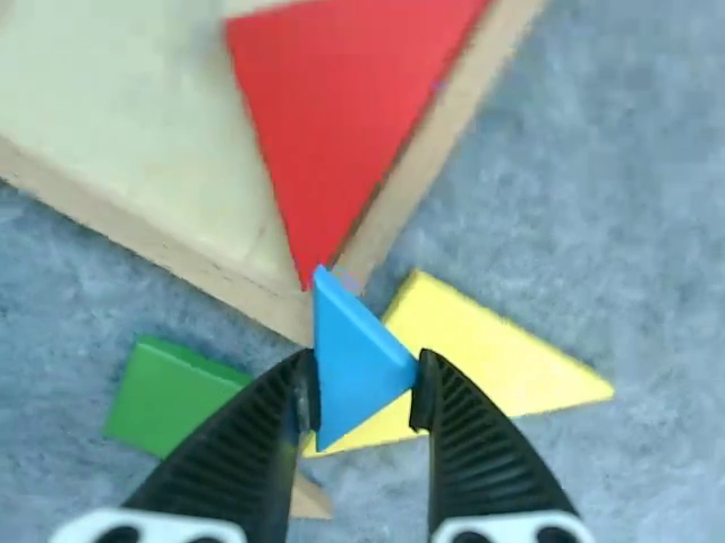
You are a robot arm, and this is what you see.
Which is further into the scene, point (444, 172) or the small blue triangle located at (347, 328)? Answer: point (444, 172)
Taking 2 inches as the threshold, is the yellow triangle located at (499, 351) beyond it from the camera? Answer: yes
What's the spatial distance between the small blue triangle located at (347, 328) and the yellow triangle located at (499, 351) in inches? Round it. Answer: 2 inches
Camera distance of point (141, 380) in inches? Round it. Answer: 6 inches
